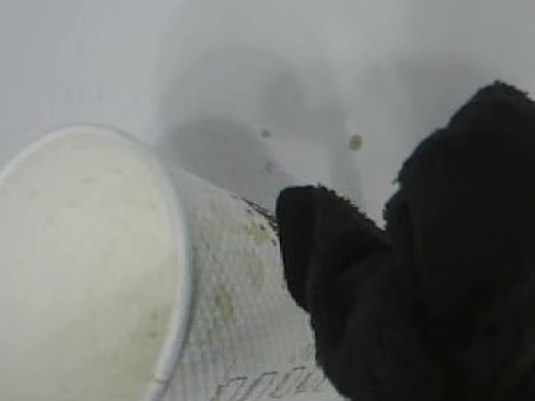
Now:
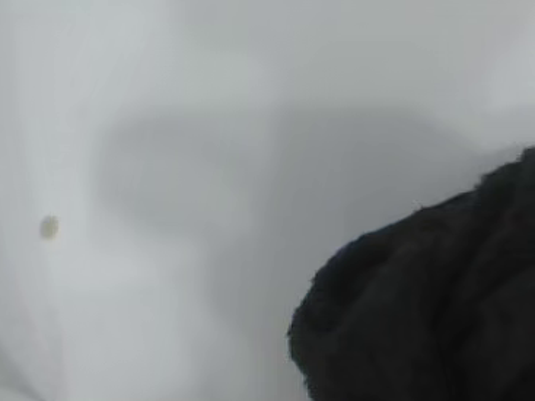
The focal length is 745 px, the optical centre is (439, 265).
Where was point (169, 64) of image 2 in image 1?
[435, 30]
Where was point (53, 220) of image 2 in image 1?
[358, 138]
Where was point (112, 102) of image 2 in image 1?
[395, 57]
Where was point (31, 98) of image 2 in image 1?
[336, 54]
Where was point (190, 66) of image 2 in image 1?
[450, 31]
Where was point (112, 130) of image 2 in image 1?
[395, 77]
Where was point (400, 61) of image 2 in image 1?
out of view
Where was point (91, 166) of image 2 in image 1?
[381, 102]
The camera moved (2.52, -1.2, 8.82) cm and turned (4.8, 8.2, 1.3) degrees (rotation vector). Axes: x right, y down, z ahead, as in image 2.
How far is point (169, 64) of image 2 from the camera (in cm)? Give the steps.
In image 1: (435, 30)
Lens distortion: small
Without the rotation = (435, 30) rotated by (-4.8, -8.2, -1.3) degrees = (324, 96)
Disparity in x = 324 - 169 = 155 px
Pixels from centre = 324 - 439 = -115 px
Depth = (focal length · move right - pixels from centre · move ahead) / disparity = (745 · 2.52 - (-115) · 8.82) / 155 = (1877.4 - (-1014.3)) / 155 = 2891.7 / 155 = 18.7 cm
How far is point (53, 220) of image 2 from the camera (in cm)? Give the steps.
In image 1: (358, 138)
Lens distortion: small
Without the rotation = (358, 138) rotated by (-4.8, -8.2, -1.3) degrees = (247, 202)
Disparity in x = 247 - 53 = 194 px
Pixels from centre = 247 - 439 = -192 px
Depth = (focal length · move right - pixels from centre · move ahead) / disparity = (745 · 2.52 - (-192) · 8.82) / 194 = (1877.4 - (-1693.44)) / 194 = 3570.84 / 194 = 18.4 cm
